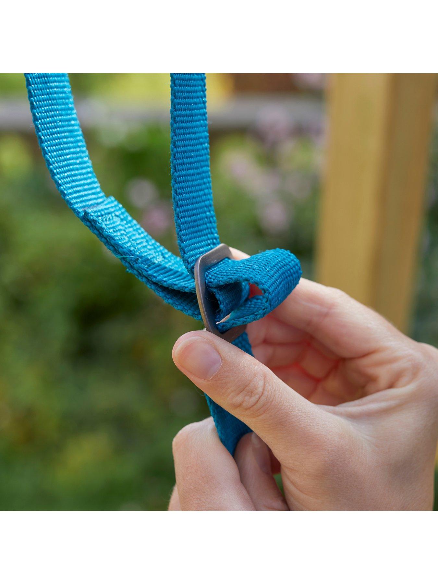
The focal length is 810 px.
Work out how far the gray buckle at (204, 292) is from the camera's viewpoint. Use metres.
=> ~0.317 m
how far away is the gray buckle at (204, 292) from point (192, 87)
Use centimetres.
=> ~8.1 cm
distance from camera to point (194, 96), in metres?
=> ~0.320 m
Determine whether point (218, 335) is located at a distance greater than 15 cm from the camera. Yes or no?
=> yes
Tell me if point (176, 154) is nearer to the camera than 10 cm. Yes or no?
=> no
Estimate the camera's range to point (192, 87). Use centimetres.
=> ~31.8 cm
